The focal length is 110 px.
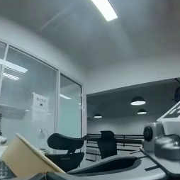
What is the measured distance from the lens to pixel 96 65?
295.9 cm

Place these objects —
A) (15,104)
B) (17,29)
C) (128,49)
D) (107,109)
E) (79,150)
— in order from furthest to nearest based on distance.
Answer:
(107,109) → (128,49) → (79,150) → (17,29) → (15,104)

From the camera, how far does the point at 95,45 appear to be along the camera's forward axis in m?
2.782

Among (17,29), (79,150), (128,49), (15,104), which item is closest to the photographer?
(15,104)

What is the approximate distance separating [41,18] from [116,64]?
1.841m

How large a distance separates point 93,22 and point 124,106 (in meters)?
3.414

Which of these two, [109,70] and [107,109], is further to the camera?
[107,109]

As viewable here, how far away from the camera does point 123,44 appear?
106.18 inches

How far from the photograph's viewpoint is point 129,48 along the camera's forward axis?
8.759 feet

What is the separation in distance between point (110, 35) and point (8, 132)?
8.969 ft

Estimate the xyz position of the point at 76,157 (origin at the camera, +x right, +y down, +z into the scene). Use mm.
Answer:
(-75, 580, 826)

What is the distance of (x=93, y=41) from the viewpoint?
8.715 ft

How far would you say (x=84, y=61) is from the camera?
3202 millimetres

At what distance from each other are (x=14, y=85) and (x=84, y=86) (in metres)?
1.892

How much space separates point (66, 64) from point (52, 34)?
2.377ft

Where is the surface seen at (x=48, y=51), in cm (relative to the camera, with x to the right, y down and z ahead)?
(-73.4, -77.5, 198.0)

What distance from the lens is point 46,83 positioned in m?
1.743

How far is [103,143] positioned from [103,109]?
298.4 cm

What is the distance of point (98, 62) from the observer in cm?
296.4

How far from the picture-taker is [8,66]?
1173mm

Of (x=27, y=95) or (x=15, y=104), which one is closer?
(x=15, y=104)

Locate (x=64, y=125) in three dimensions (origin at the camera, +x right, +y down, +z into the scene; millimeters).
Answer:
(-460, 674, 1933)

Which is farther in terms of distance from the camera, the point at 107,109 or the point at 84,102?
the point at 107,109
